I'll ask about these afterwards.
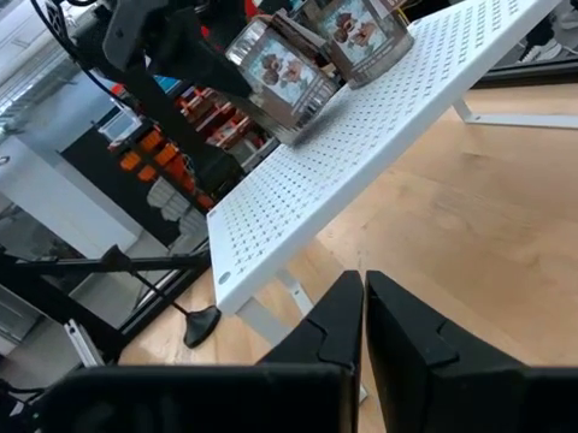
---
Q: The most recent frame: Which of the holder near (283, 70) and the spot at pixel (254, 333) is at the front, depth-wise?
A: The holder near (283, 70), by the look of it.
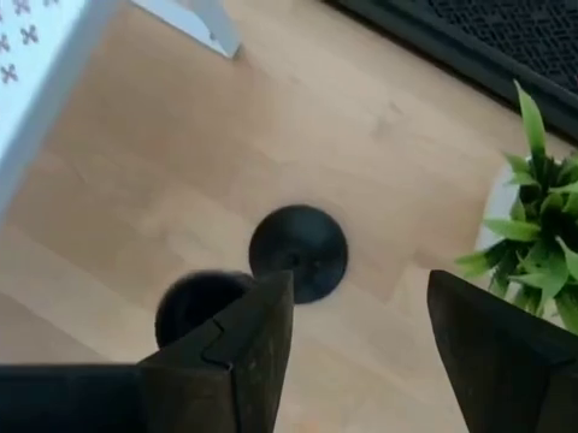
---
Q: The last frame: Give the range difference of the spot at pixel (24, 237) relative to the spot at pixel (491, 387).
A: Around 9.4 inches, I think.
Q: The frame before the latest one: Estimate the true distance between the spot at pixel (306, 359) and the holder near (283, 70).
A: Approximately 12.1 inches.
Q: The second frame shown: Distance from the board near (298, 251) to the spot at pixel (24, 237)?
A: Estimated: 8.1 inches.
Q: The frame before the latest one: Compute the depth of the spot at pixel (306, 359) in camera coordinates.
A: Roughly 2.4 inches from the viewpoint.
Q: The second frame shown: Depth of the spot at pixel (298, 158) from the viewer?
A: 11.0 inches.
